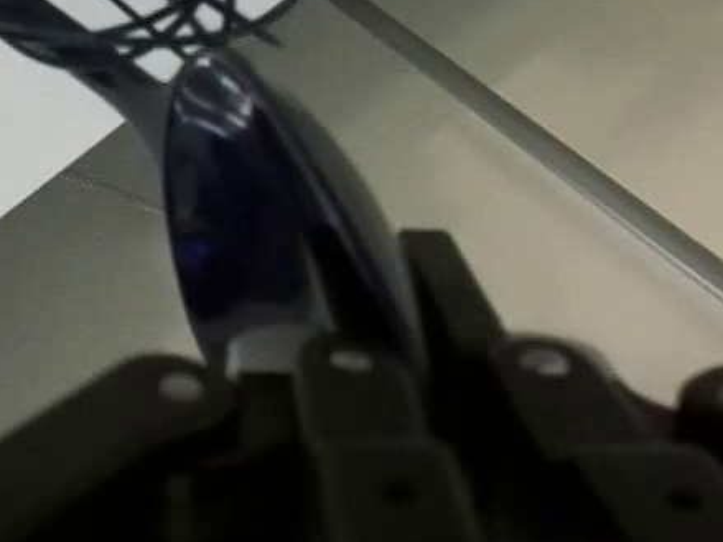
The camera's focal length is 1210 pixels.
**Tell me if point <531, 104> is beyond 50 inches from the camera.**
No

**Find the depth of point <348, 480>. Roughly is fine.**
Roughly 4 inches

**What depth does the camera see point <168, 485> at? Roughly is fine.**
Roughly 4 inches

**Which is further off, point <710, 280> or point <430, 200>?**
Point <430, 200>

**Looking at this photo, what's the depth of point <335, 409>? Roughly is fine.**
Roughly 5 inches

